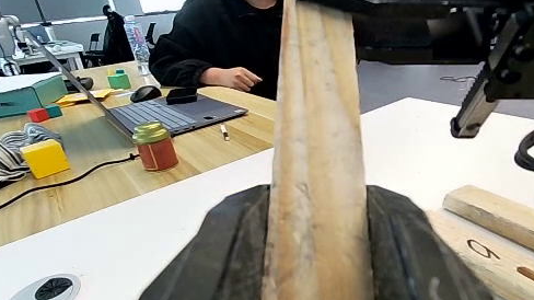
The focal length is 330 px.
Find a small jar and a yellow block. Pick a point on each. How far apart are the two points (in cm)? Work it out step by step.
Small jar: pixel (152, 139), depth ≈ 51.0 cm
Yellow block: pixel (45, 156), depth ≈ 54.0 cm
Gap across the image ≈ 19.0 cm
Depth gap = 54.0 - 51.0 = 3.0 cm
Straight-line distance = √(gap across the image² + depth gap²) = √(19.0² + 3.0²) = 19.2 cm
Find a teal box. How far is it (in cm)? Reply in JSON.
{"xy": [19, 101], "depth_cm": 91.4}
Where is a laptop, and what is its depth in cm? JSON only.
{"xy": [180, 119], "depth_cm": 71.3}
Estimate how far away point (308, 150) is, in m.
0.095
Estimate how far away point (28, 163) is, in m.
0.530
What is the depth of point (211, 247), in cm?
6.7
